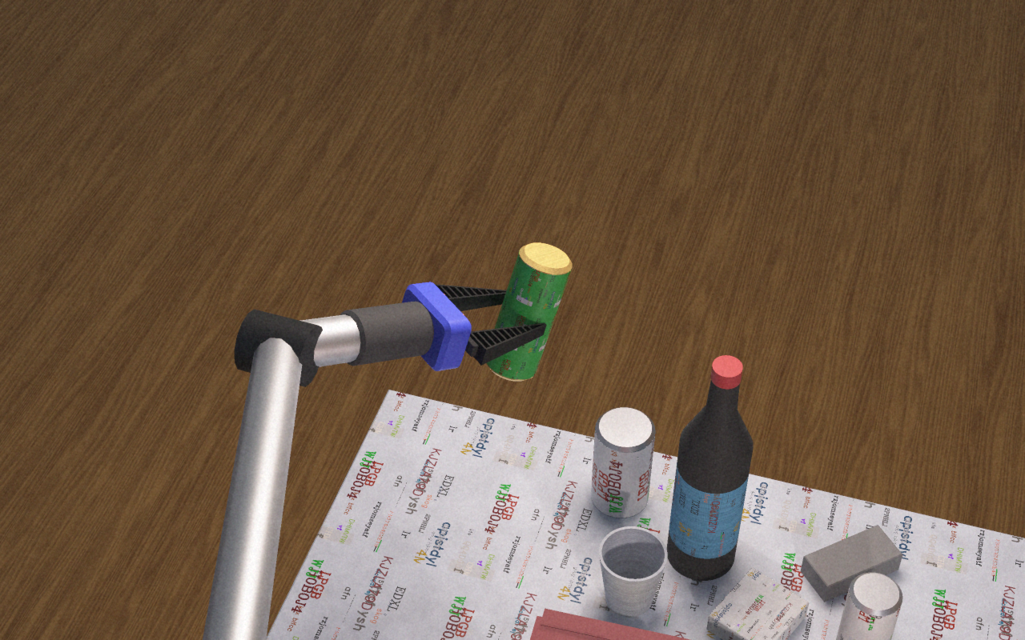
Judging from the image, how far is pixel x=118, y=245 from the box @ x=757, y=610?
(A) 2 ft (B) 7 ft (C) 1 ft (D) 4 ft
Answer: B
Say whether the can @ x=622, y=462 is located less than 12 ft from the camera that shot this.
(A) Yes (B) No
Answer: A
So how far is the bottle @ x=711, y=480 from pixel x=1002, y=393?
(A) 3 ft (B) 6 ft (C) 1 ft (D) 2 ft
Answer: B
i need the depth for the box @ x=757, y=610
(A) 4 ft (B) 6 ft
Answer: B
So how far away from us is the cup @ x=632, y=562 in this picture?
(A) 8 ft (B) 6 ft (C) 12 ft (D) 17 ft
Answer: B
